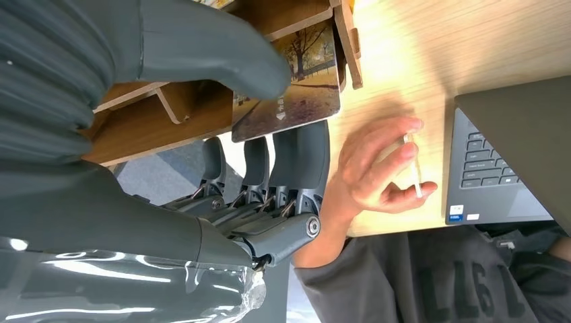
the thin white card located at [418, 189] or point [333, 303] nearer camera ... thin white card located at [418, 189]
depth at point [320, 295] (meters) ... 0.499
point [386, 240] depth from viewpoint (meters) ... 0.599
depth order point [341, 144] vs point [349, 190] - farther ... point [341, 144]
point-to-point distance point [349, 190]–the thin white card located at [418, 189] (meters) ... 0.069
